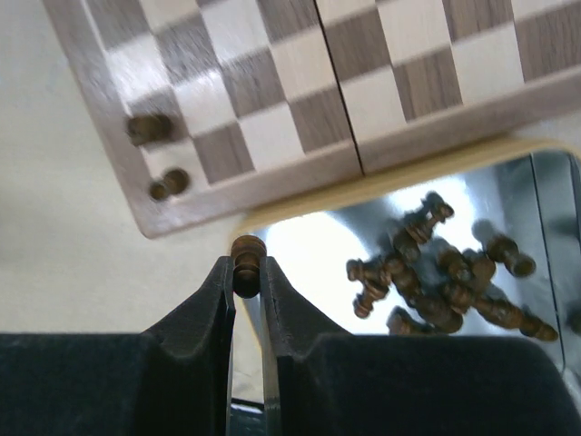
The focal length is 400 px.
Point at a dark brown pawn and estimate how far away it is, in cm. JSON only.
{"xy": [505, 253], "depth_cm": 23.0}
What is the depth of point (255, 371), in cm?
30.6
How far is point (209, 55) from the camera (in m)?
0.218
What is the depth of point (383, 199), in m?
0.249
